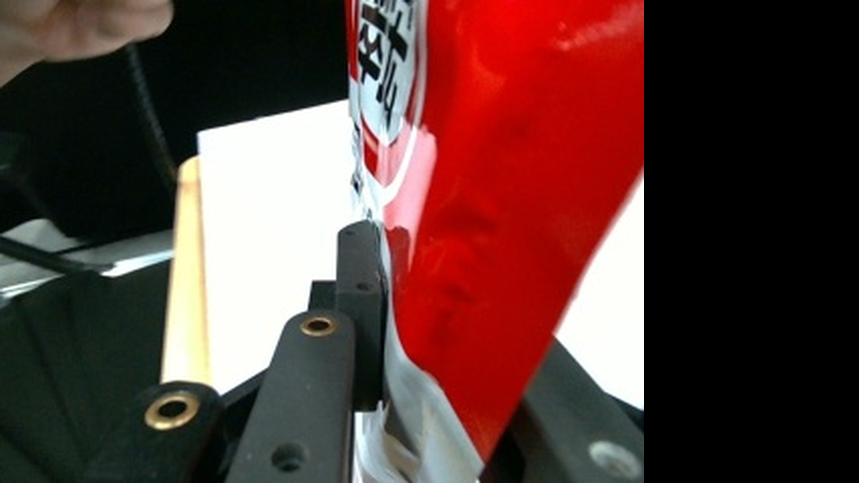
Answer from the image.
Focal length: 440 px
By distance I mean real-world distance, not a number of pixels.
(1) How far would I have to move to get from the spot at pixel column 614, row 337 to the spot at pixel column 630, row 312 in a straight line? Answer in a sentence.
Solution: distance from the spot at pixel column 614, row 337 to the spot at pixel column 630, row 312 is roughly 1.9 centimeters
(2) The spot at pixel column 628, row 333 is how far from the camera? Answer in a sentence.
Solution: The distance from the camera to the spot at pixel column 628, row 333 is 19.6 centimeters.
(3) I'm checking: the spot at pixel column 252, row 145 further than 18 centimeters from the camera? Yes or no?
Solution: yes
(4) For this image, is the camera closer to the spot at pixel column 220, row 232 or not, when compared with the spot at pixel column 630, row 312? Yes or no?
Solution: no
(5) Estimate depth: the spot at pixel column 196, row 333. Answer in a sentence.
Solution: The estimated depth of the spot at pixel column 196, row 333 from the camera is 24.5 centimeters.
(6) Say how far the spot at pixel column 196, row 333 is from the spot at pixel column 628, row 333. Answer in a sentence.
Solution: The actual distance between the spot at pixel column 196, row 333 and the spot at pixel column 628, row 333 is close to 21.9 centimeters.
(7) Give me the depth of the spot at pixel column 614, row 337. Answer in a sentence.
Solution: The range from the camera to the spot at pixel column 614, row 337 is 19.6 centimeters.
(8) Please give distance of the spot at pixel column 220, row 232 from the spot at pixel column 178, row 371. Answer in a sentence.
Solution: distance from the spot at pixel column 220, row 232 to the spot at pixel column 178, row 371 is roughly 11.1 centimeters
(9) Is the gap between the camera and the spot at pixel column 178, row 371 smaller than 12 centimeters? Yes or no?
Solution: no
